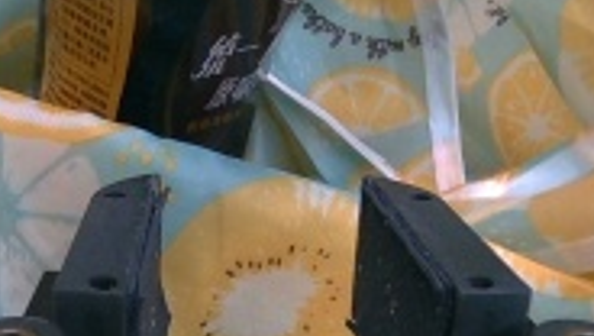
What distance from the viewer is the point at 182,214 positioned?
12.1 centimetres

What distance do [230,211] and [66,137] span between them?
32 millimetres

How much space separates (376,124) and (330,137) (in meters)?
0.015

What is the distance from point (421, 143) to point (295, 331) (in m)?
0.084

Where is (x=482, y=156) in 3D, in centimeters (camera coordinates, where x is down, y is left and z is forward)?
(-0.3, -5.3, 21.1)

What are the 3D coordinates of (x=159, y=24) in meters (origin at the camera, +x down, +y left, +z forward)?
(-0.024, 0.024, 0.120)

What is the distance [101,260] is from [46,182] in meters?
0.040

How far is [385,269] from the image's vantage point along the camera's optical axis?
9.9cm

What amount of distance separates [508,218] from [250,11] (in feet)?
0.310

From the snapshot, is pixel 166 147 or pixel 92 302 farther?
pixel 166 147

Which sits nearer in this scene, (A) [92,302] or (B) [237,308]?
(A) [92,302]

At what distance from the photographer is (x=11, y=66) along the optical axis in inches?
6.54

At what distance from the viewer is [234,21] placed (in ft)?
0.410

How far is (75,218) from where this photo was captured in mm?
113

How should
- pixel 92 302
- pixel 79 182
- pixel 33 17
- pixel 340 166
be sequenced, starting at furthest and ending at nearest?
1. pixel 340 166
2. pixel 33 17
3. pixel 79 182
4. pixel 92 302

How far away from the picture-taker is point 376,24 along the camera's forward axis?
201mm

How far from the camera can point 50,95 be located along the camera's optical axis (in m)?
0.145

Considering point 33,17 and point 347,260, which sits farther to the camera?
point 33,17

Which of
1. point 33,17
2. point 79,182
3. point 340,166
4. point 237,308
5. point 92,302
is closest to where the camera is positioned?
point 92,302

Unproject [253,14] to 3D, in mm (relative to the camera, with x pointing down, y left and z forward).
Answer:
(-27, 8, 126)

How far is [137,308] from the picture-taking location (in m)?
0.076

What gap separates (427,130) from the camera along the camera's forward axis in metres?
0.203
